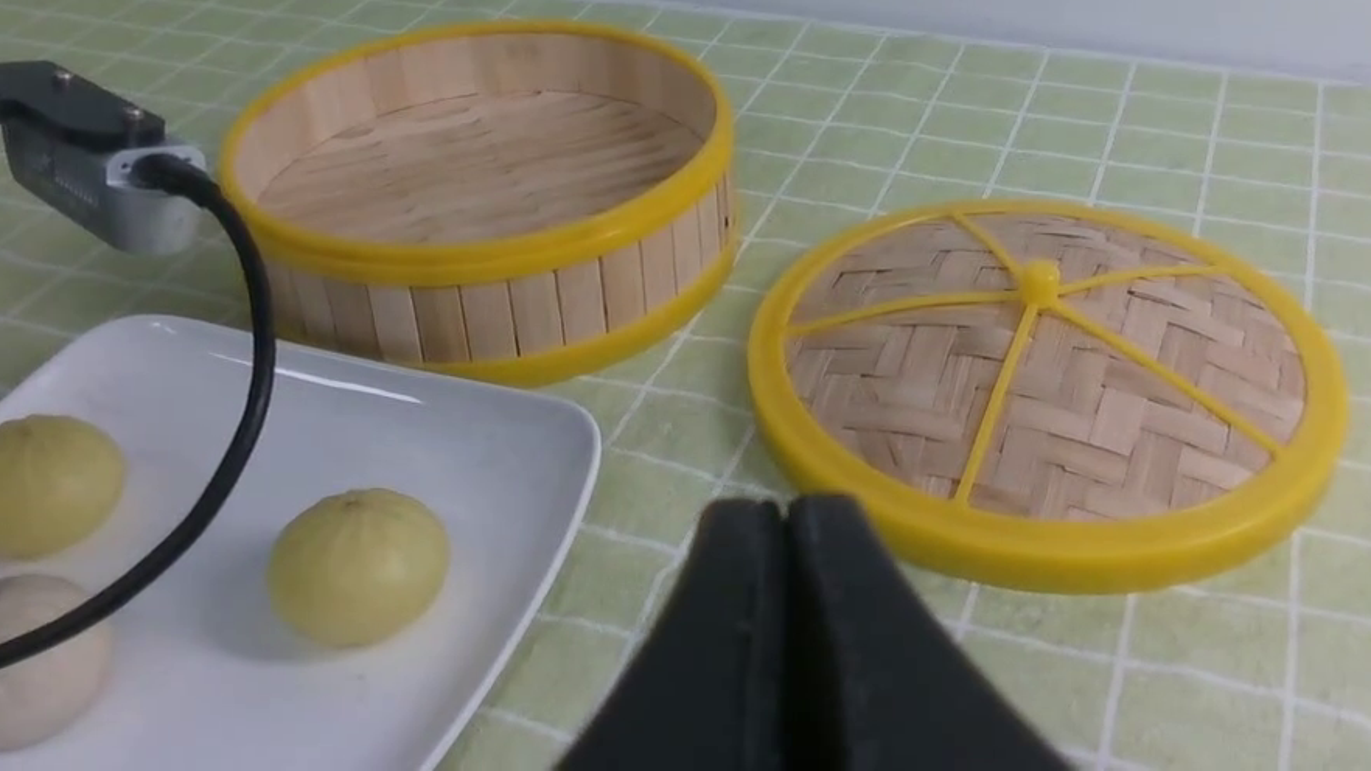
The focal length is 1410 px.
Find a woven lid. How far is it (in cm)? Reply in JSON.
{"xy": [1056, 307], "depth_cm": 53.5}
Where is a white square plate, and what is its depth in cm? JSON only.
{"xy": [227, 698], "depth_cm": 43.4}
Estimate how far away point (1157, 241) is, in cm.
59.1
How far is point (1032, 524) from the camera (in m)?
0.47
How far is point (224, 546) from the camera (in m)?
0.49
